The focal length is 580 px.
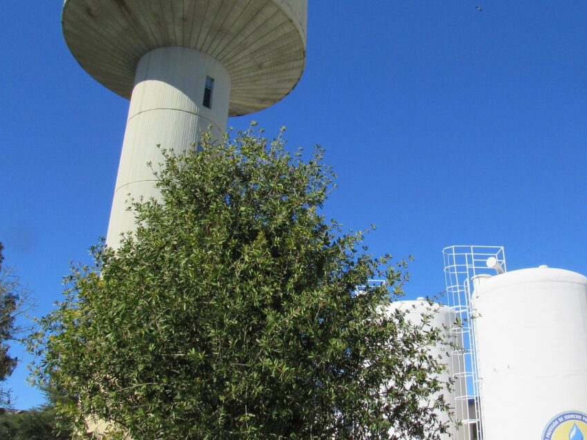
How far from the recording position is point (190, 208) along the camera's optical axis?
29.5 feet

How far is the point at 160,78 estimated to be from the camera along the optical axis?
717 inches

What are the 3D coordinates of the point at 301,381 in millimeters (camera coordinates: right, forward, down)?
(113, 7647, 2125)

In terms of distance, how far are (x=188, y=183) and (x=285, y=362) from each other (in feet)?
11.7

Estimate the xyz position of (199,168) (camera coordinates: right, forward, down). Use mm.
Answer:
(-1510, 9624, -844)

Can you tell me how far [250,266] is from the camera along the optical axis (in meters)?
8.06

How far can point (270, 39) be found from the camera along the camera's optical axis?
1885 centimetres

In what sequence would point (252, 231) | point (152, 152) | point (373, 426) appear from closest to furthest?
point (373, 426) → point (252, 231) → point (152, 152)

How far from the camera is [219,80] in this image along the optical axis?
19.3m

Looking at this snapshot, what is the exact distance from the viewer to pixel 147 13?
17.8 meters

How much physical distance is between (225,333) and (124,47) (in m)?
14.7

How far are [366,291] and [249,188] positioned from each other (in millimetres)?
2507

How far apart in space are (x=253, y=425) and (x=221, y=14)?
44.8 ft

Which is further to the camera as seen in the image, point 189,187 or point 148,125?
point 148,125

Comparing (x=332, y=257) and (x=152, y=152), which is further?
(x=152, y=152)

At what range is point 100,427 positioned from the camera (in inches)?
535

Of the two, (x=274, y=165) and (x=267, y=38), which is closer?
(x=274, y=165)

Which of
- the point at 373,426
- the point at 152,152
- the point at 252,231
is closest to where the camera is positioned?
the point at 373,426

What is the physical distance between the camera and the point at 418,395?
8838 mm

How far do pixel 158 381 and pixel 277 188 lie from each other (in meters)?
3.45

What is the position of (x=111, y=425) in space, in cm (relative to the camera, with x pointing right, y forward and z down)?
(-247, 821, 282)

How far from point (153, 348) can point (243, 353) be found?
3.54 feet

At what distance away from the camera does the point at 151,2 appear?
17590 mm
